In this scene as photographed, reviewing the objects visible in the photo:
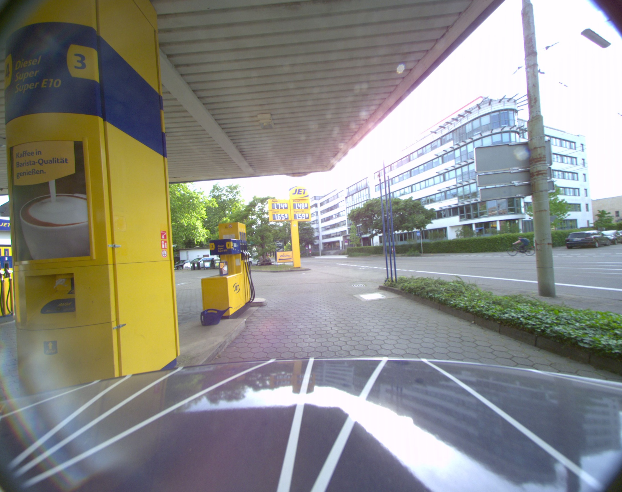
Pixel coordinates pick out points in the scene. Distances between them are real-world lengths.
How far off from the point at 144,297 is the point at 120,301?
0.28 meters

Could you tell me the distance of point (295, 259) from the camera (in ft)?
68.4

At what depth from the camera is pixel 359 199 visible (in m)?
59.3

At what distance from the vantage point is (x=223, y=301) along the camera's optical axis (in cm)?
461

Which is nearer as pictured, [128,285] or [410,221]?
[128,285]

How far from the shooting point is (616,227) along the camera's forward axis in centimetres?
3284

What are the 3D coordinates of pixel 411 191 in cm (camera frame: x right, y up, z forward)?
(1985, 1145, 4371)

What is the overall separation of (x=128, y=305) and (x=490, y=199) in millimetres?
8304

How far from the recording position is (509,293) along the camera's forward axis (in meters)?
7.36

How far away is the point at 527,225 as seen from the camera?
36373 millimetres

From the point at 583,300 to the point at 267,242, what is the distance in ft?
73.4

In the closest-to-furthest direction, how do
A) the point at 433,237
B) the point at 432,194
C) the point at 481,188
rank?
the point at 481,188, the point at 433,237, the point at 432,194

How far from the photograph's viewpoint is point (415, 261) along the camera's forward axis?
21987 millimetres

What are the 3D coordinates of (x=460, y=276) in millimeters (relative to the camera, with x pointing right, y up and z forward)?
(7863, -1481, 11578)

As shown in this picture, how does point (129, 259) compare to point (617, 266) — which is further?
point (617, 266)

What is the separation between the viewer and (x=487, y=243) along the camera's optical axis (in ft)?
82.0

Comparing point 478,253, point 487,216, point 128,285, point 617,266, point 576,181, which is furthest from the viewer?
point 576,181

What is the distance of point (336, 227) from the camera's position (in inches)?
2901

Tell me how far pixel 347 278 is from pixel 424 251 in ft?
79.1

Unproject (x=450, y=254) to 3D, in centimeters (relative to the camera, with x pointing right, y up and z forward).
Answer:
(1717, -77, 2716)

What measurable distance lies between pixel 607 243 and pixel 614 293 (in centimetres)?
2516

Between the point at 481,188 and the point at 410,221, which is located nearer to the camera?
the point at 481,188

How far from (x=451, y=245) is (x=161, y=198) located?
32586mm
